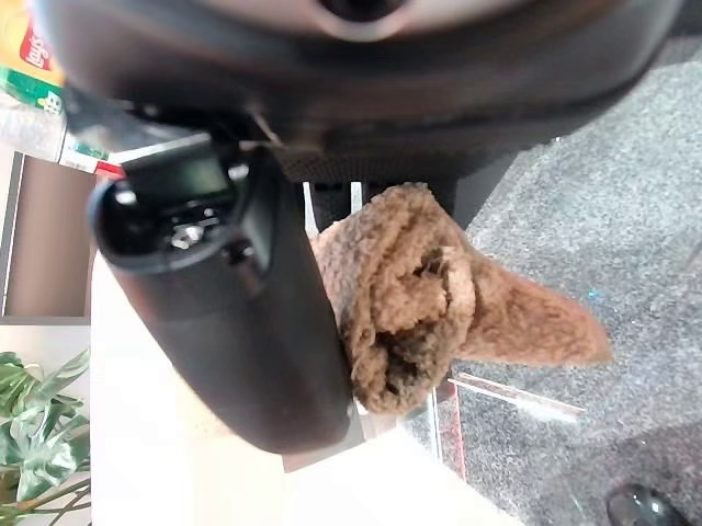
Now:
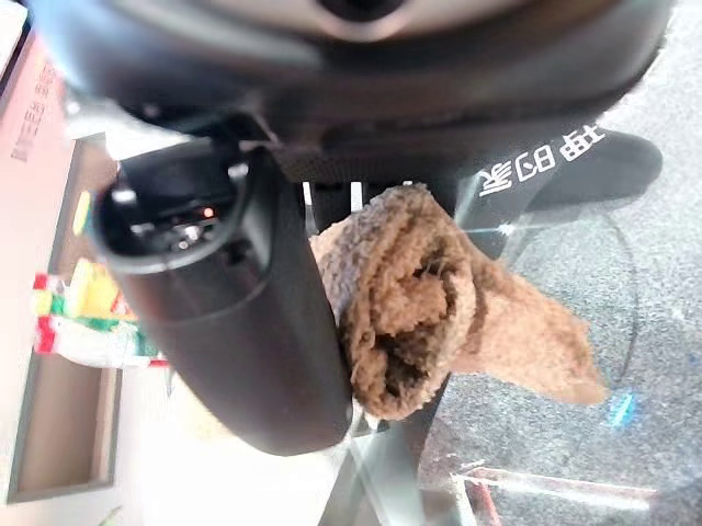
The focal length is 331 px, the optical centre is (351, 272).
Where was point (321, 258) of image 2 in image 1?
moved
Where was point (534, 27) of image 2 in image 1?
on the gripper
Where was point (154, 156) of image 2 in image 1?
moved
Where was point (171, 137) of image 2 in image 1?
moved
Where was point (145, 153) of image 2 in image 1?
moved
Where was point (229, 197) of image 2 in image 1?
on the gripper
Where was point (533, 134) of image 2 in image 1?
on the gripper
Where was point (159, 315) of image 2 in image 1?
on the gripper
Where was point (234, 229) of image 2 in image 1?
on the gripper
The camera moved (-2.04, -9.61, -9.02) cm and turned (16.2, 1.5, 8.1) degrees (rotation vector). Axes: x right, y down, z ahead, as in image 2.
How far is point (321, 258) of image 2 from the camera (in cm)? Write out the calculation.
In image 1: it moved, so can't triangulate
Depth by eye ≈ 9.0 cm
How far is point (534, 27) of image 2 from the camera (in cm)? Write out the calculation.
In image 1: it moves with the camera, so can't triangulate
Depth by eye ≈ 4.5 cm
